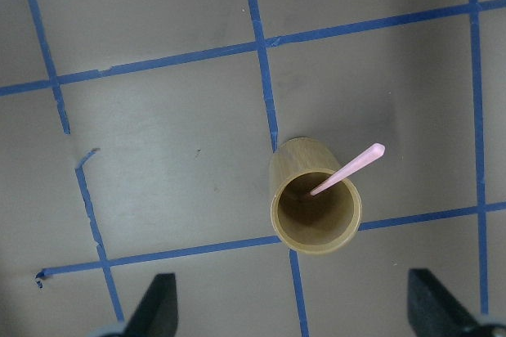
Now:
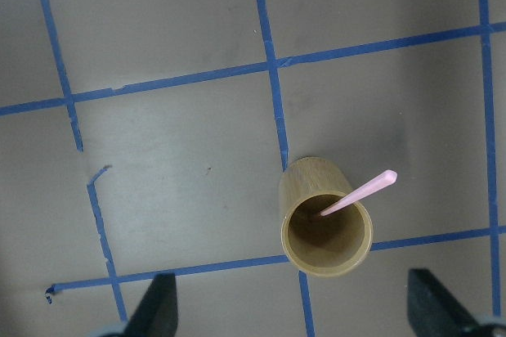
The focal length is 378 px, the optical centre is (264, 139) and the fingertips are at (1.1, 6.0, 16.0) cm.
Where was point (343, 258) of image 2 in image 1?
[333, 236]
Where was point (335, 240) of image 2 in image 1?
[325, 219]
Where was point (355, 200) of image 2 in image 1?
[344, 177]
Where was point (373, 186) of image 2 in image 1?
[362, 161]
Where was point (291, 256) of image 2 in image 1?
[281, 234]
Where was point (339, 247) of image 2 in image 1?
[329, 225]
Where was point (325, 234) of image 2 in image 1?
[315, 213]
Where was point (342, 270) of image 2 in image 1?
[332, 247]
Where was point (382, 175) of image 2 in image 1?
[370, 149]
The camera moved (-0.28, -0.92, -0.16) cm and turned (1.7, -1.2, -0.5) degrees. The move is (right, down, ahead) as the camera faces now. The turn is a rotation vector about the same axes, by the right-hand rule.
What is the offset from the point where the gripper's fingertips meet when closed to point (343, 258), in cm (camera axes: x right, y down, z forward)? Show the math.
Match in image 1: (333, 236)
Lens distortion: small
Corrected for the turn = (333, 236) rotated by (-1.7, 1.2, 0.5) degrees = (341, 249)
Shift in y = 249 - 258 = -9 px, too small to triangulate
Depth ≈ 35.4 cm
Right of the camera = (x - centre x) * depth / focal length = (343 - 264) * 35.4 / 378 = 7.4 cm
Down from the camera = (y - centre y) * depth / focal length = (258 - 139) * 35.4 / 378 = 11.1 cm
Offset = (right, down, depth) - fingertips = (7.4, 11.1, 35.4) - (1.1, 6.0, 16.0) = (6.3, 5.1, 19.4) cm
Would closing now pinch that exact spot? no
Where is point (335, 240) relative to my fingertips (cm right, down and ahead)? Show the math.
Match in image 1: (325, 219)
Lens distortion: small
Corrected for the turn = (325, 219) rotated by (-1.7, 1.2, 0.5) degrees = (333, 232)
Shift in y = 232 - 240 = -8 px, too small to triangulate
Depth ≈ 39.3 cm
Right of the camera = (x - centre x) * depth / focal length = (335 - 264) * 39.3 / 378 = 7.4 cm
Down from the camera = (y - centre y) * depth / focal length = (240 - 139) * 39.3 / 378 = 10.5 cm
Offset = (right, down, depth) - fingertips = (7.4, 10.5, 39.3) - (1.1, 6.0, 16.0) = (6.3, 4.5, 23.3) cm
Would closing now pinch that exact spot? no
